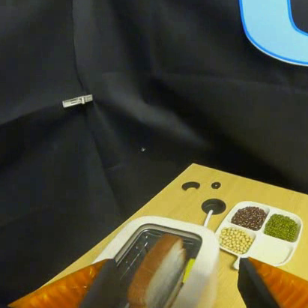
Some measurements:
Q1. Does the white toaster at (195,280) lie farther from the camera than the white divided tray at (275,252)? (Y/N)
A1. N

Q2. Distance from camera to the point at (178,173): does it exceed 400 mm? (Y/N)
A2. Y

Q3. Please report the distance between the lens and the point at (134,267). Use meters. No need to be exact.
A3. Its depth is about 0.23 m.

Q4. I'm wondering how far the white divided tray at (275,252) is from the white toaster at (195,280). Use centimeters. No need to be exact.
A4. Approximately 24 cm.

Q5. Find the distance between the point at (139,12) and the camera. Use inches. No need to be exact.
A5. That's 23 in.

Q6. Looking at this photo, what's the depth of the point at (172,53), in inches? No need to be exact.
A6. It's about 23 in away.

